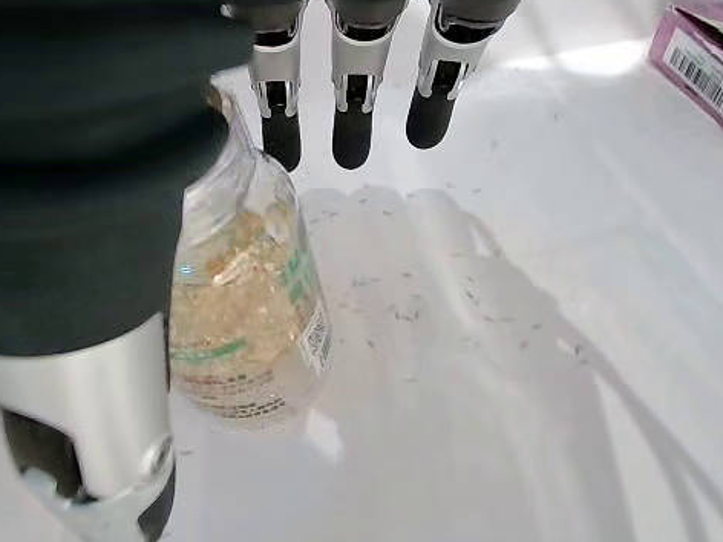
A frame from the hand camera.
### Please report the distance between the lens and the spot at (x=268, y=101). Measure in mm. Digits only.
143

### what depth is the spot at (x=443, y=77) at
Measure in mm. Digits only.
133

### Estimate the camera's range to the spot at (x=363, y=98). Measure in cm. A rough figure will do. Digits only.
14

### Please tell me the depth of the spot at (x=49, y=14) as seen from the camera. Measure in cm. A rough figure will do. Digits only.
4

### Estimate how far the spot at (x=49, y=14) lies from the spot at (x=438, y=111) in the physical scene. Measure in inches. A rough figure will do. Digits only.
5

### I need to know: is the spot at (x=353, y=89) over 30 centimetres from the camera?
no

